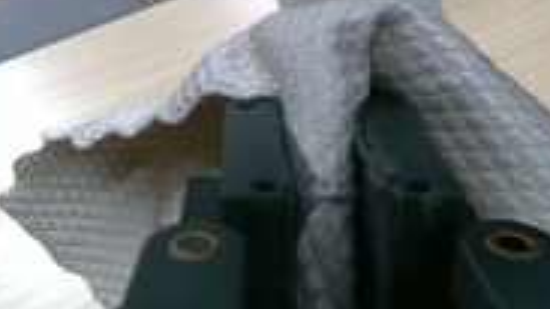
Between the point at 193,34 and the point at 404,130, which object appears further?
the point at 193,34

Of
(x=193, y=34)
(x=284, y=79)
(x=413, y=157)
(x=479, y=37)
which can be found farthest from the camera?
(x=193, y=34)

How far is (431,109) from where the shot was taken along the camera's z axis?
105mm

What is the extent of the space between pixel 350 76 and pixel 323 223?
23 millimetres

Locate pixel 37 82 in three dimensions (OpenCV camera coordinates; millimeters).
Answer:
(-160, -49, 435)

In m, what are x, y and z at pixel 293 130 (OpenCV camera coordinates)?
(0.003, -0.004, 0.097)

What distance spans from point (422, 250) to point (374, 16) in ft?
0.14

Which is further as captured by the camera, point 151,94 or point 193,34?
point 193,34

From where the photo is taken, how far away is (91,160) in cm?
14.3

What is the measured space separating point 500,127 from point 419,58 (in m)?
0.02

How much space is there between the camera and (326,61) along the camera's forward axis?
10.0 cm

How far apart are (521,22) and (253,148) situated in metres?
0.36

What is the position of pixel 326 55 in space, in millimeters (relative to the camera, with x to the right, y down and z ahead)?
(8, -16, 101)

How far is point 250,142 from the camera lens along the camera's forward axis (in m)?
0.09

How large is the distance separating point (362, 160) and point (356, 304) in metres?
0.02

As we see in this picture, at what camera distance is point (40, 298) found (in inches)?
10.82

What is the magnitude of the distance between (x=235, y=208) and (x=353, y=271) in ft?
0.07

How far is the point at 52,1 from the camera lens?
2384 millimetres

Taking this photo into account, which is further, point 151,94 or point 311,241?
point 151,94

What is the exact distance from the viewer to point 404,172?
0.08m

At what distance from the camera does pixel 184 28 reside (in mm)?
471

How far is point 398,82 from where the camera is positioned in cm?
10.6

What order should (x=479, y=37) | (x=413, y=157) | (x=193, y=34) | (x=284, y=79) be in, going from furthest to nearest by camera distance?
(x=193, y=34), (x=479, y=37), (x=284, y=79), (x=413, y=157)
